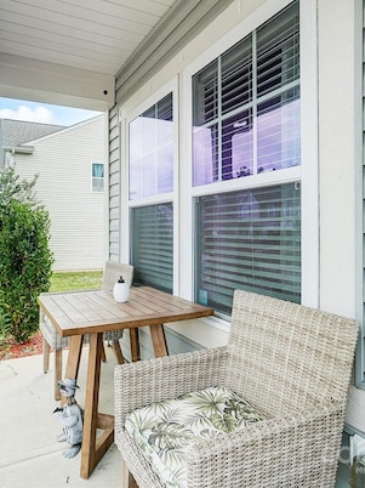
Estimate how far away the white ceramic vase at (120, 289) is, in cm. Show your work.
Endpoints: (121, 275), (120, 303)
True size ≈ 19.9 cm
Apparent size = √((121 - 120)² + (303 - 275)²) = 28 px
Focal length ≈ 330 px
Distance = focal length · true size / apparent size = 330 · 19.9 / 28 = 234.5 cm
